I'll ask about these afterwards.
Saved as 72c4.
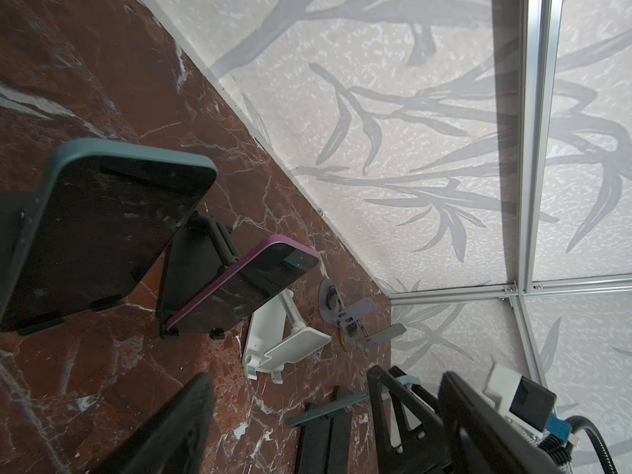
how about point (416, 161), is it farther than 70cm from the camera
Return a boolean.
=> False
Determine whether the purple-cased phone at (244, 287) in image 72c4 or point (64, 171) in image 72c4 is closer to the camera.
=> Point (64, 171) in image 72c4.
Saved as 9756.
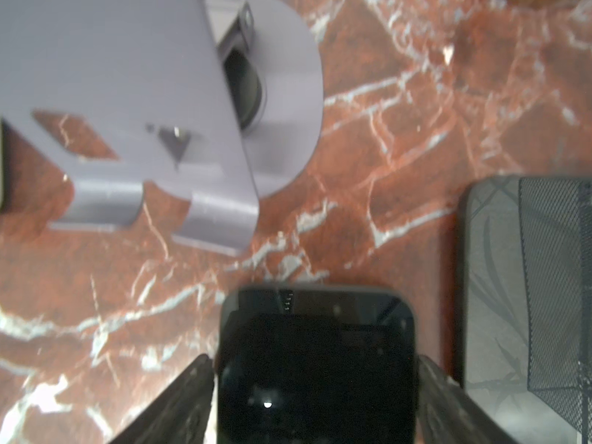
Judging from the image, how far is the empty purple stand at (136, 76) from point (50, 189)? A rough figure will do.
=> Approx. 10cm.
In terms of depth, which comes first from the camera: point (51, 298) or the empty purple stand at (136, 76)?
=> The empty purple stand at (136, 76).
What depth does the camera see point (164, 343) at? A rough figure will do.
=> Approx. 10cm.
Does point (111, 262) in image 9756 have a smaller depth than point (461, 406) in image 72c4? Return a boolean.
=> False
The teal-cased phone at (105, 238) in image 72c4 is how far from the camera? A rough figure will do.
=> Approx. 15cm.
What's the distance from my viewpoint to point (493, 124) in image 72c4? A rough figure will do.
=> Approx. 41cm.
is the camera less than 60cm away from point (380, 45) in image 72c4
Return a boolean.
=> True
